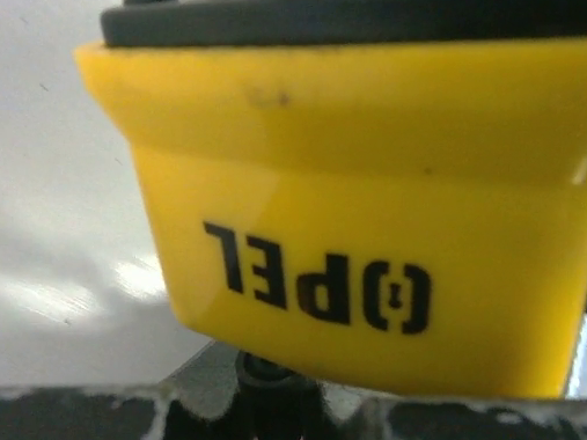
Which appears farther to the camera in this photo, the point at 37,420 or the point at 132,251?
the point at 132,251

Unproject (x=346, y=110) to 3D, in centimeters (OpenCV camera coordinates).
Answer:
(0.6, -1.1, 5.3)

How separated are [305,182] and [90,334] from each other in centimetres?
8.4

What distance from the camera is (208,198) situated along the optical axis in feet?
0.222

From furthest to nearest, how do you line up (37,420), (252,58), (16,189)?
(16,189), (252,58), (37,420)

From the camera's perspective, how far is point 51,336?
0.114 metres

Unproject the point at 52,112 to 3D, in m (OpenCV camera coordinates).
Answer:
(-0.055, -0.024, 0.114)

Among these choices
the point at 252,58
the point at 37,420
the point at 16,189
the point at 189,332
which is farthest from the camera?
the point at 189,332

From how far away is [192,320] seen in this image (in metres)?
0.082

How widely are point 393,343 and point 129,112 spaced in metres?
0.046

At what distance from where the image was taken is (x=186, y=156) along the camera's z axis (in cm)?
6.6

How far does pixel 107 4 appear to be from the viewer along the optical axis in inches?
4.81

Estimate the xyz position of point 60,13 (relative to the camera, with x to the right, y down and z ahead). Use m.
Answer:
(-0.054, -0.048, 0.115)

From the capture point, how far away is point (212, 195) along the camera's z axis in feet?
0.220

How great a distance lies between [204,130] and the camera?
6.2cm

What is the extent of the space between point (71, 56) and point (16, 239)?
0.145ft

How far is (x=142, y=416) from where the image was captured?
32mm

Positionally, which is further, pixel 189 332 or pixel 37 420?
pixel 189 332

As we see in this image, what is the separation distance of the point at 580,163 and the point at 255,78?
0.034 meters

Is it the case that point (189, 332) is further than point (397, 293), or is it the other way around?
point (189, 332)

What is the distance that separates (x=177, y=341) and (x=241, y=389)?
61 mm

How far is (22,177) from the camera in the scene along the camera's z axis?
0.360ft

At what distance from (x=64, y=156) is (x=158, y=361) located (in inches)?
2.24
